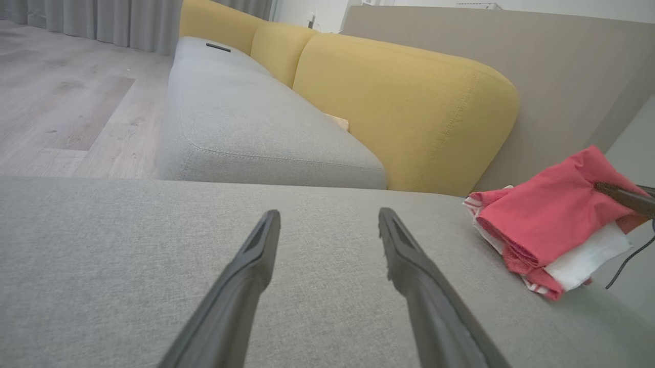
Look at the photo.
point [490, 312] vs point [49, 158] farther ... point [49, 158]
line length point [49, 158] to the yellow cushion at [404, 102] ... 117 centimeters
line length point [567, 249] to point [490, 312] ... 17 centimeters
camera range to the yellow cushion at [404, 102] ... 76 centimeters
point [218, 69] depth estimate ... 102 centimeters
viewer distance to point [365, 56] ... 95 centimeters
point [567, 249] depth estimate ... 31 centimeters
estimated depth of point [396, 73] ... 80 centimeters
